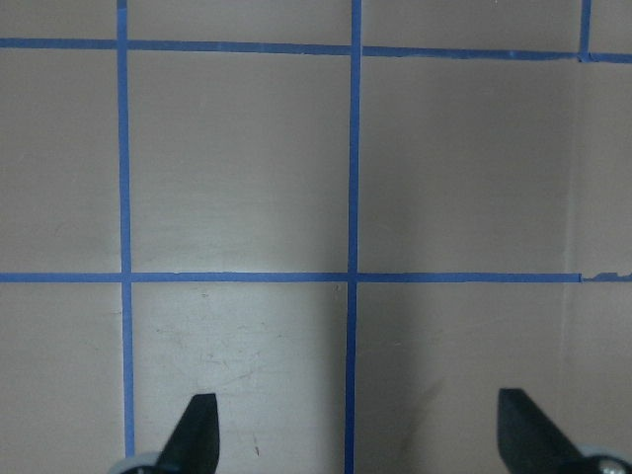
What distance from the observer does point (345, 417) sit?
1.674ft

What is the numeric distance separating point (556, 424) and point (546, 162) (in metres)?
0.297

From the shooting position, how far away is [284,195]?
488 millimetres

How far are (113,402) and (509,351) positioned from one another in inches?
17.30

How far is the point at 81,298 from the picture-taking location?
48.6cm

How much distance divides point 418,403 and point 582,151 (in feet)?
1.084

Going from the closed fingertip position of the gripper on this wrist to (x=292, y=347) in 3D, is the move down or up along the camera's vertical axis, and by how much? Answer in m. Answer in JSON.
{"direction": "down", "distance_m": 0.061}

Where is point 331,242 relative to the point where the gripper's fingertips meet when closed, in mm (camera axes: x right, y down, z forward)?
(1, -54, 334)

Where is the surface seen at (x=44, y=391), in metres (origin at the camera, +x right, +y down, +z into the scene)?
(-0.295, 0.165, 0.492)

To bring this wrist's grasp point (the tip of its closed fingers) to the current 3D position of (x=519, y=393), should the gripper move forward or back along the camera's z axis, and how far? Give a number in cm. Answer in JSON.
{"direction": "back", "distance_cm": 2.0}

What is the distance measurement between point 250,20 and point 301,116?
0.110m

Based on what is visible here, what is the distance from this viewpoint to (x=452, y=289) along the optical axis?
50.4 centimetres

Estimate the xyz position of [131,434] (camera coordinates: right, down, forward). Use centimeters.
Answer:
(-20.4, 21.5, 50.1)

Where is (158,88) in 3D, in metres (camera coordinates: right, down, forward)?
(-0.165, -0.155, 0.472)

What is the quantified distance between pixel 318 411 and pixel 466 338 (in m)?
0.183

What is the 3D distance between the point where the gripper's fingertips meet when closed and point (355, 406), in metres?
0.374

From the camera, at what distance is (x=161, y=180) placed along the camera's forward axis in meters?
0.480

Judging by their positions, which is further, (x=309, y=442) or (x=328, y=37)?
(x=309, y=442)

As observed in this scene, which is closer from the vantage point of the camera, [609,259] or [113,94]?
[113,94]

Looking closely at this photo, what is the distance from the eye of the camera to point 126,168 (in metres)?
0.477

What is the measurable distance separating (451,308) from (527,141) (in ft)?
0.652

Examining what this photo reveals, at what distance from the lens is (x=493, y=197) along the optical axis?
49.8 centimetres

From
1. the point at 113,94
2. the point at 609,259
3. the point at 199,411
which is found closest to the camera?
the point at 199,411

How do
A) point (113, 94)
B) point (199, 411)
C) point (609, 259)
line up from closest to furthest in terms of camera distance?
1. point (199, 411)
2. point (113, 94)
3. point (609, 259)

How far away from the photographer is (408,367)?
0.509 m

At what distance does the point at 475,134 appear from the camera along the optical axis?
0.492 meters
